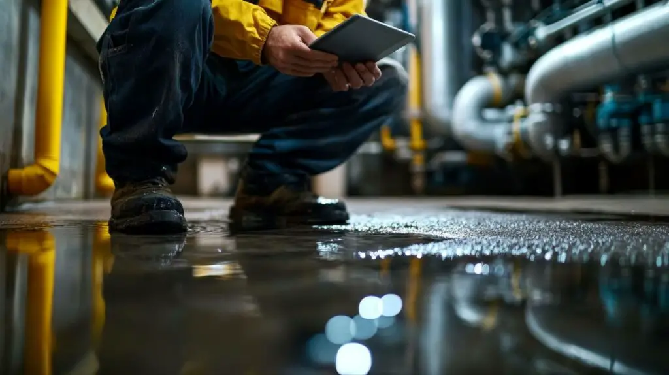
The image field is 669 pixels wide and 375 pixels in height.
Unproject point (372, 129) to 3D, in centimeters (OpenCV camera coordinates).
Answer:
(9, -13, 111)

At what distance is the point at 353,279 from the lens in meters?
0.40

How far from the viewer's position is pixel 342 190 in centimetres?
293

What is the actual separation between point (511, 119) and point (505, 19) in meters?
0.56

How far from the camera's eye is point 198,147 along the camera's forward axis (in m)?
2.97

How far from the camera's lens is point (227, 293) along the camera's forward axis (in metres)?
0.35

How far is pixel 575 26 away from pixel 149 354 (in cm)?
203

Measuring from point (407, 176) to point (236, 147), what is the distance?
3.61 feet

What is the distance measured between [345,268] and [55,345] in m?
0.24

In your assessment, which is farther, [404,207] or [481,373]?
[404,207]

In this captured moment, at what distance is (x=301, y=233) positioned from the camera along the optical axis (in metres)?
0.74

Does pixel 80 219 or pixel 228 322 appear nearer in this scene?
pixel 228 322

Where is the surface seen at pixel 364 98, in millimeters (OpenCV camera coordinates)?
(65, -194, 1071)

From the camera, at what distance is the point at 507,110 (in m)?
2.43

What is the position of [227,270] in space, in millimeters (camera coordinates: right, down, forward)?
(-95, 73, 437)

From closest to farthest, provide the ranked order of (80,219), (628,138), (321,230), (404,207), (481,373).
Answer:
(481,373)
(321,230)
(80,219)
(404,207)
(628,138)

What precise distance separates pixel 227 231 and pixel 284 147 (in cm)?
31

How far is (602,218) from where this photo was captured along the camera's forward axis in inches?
39.9

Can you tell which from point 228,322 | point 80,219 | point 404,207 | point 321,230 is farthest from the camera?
point 404,207

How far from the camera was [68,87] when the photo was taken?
1.76 metres

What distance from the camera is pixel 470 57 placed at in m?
2.90

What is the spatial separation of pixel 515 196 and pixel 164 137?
7.42ft

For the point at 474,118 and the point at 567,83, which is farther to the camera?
the point at 474,118
